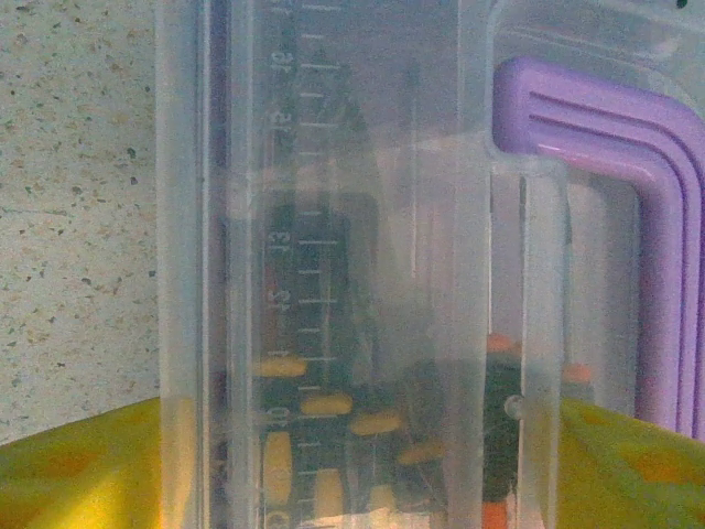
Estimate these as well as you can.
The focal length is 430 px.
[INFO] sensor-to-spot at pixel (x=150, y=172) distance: 7.1 inches
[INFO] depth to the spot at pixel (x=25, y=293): 6.7 inches
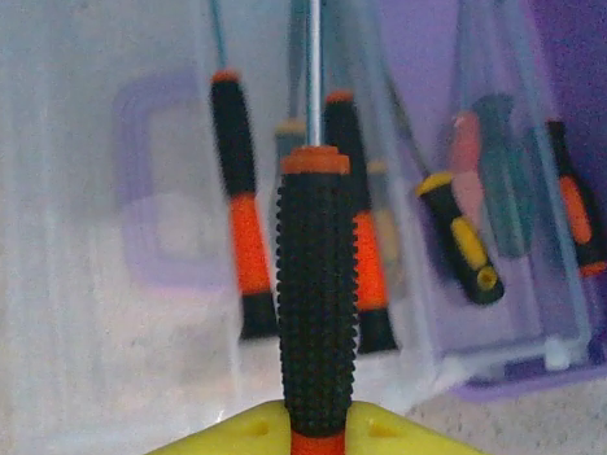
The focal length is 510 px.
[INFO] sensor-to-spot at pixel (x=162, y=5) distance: 12.1 inches
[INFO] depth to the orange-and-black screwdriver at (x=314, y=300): 3.0 inches
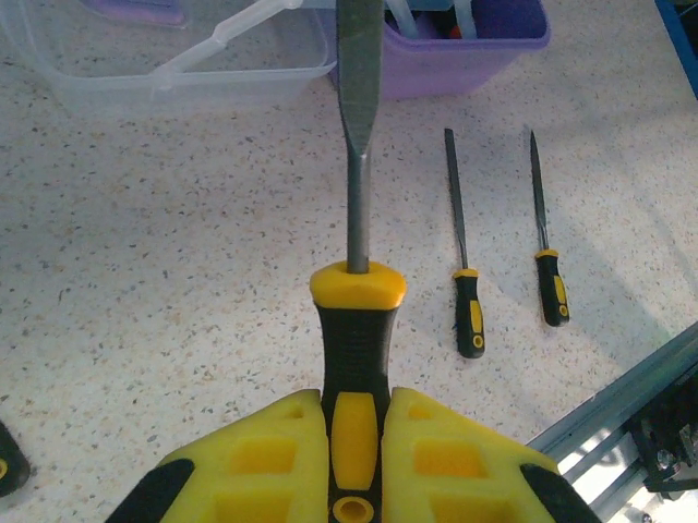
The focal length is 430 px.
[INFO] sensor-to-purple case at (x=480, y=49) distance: 10.5 inches
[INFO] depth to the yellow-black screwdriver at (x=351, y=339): 2.9 inches
